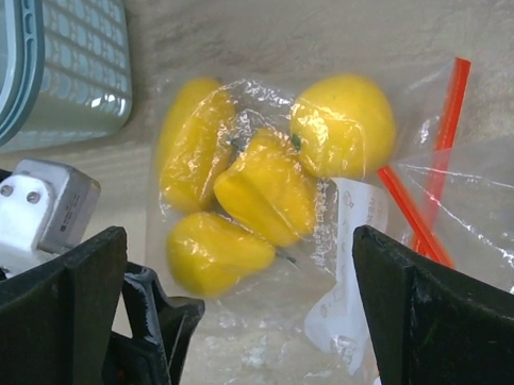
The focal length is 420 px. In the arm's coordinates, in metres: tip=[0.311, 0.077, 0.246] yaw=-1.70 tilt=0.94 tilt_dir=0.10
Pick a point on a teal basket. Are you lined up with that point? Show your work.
Teal basket: pixel (12, 40)
Where the gripper would land if lowered vertically: (312, 212)
Error right in the image ≈ -0.156 m
Error up in the image ≈ 0.107 m
Image right, in the arm's axes = (cos(yaw), sin(yaw)) = (cos(-1.70), sin(-1.70)) = (-0.129, -0.992)
Image up, in the arm's axes = (-sin(yaw), cos(yaw)) = (0.992, -0.129)
Move = error right * image right + error up * image up = -0.156 * (-0.129, -0.992) + 0.107 * (0.992, -0.129) = (0.126, 0.141) m
Goal = tip + move = (0.311, 0.077) + (0.126, 0.141) = (0.437, 0.218) m
Distance to move = sqrt(0.126^2 + 0.141^2) = 0.189 m
Lined up (within 0.02 m)? 0.189 >= 0.02, so no
